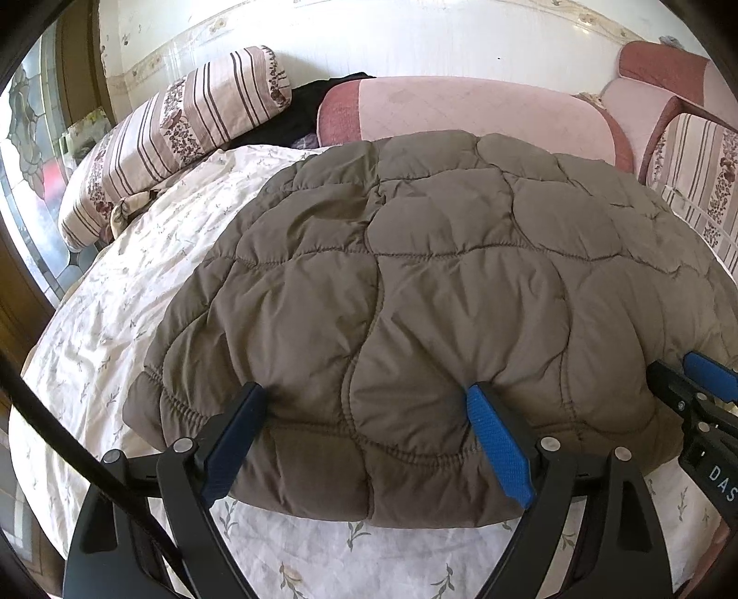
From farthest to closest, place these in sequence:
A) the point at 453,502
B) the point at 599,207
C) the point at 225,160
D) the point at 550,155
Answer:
1. the point at 225,160
2. the point at 550,155
3. the point at 599,207
4. the point at 453,502

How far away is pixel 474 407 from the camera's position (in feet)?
0.311

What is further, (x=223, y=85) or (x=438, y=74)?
(x=438, y=74)

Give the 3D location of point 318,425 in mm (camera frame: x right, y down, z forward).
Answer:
(-19, 46, 103)

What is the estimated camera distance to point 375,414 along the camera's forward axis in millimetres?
98

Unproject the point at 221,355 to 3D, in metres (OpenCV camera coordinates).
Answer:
(-0.069, 0.022, 0.118)

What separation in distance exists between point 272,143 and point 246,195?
0.228 metres

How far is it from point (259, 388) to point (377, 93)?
2.041ft

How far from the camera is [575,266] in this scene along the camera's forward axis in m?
0.121

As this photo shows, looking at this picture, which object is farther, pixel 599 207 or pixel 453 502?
pixel 599 207

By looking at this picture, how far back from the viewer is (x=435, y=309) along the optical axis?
0.116 metres

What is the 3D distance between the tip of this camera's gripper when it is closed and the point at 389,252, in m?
0.066

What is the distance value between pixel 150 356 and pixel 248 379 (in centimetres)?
6.6

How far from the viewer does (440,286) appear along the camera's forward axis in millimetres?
123

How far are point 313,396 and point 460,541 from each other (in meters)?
0.111

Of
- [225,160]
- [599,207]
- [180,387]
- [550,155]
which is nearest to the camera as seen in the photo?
[180,387]

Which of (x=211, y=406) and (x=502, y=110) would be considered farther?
(x=502, y=110)

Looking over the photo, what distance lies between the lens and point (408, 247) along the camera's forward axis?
146mm

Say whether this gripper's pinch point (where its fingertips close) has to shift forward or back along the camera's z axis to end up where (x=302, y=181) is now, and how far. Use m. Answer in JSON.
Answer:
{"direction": "forward", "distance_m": 0.102}

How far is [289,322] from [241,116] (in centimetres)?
62.3

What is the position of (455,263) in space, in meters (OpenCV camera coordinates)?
(0.043, -0.022, 0.132)

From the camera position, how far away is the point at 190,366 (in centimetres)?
11.3

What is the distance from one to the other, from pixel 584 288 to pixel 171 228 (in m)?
0.584

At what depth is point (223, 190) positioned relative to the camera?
48.3 cm

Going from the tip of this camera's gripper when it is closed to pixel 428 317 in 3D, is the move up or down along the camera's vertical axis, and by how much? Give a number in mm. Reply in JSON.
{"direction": "up", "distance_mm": 31}

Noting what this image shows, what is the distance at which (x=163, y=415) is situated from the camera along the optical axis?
10.0 centimetres

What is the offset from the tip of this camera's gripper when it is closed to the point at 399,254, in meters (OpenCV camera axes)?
(0.016, -0.062, 0.013)
